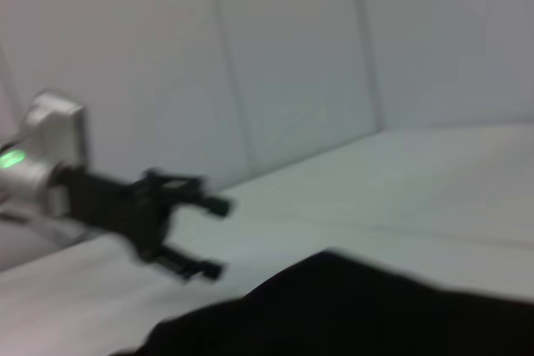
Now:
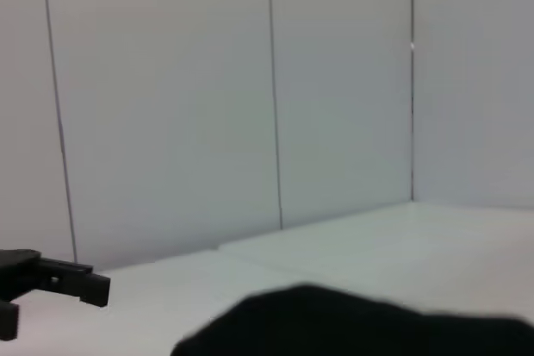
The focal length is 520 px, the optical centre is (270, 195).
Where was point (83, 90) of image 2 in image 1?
[20, 77]
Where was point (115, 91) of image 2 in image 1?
[53, 74]
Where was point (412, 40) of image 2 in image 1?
out of view
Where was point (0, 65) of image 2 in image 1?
out of view
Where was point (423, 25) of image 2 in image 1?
out of view
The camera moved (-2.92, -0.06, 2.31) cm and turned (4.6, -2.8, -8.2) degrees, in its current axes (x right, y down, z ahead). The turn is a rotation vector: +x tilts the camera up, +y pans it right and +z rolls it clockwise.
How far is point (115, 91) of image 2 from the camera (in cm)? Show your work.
Match in image 1: (53, 74)
Lens distortion: small
Corrected for the turn = (53, 74) rotated by (-4.6, 2.8, 8.2) degrees = (101, 92)
Disparity in x = 101 - 115 = -14 px
Pixels from centre = 101 - 270 = -169 px
Depth = (focal length × move right - pixels from centre × move ahead) / disparity = (520 × (-2.92) - (-169) × 2.31) / (-14) = (-1518.4 - (-390.39)) / (-14) = -1128.01 / (-14) = 80.6 cm
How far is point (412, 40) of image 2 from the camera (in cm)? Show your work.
Match in image 1: out of view, so can't triangulate
Estimated depth ≈ 120.2 cm
